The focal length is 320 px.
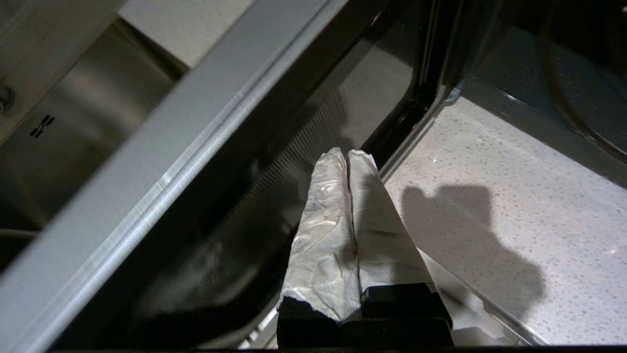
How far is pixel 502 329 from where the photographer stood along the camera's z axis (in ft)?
0.986

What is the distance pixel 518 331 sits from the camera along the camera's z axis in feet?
0.974

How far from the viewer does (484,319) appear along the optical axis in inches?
12.06

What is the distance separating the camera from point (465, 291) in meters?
0.314

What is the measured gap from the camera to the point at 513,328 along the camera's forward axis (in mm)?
298

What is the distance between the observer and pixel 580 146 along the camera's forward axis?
317 millimetres
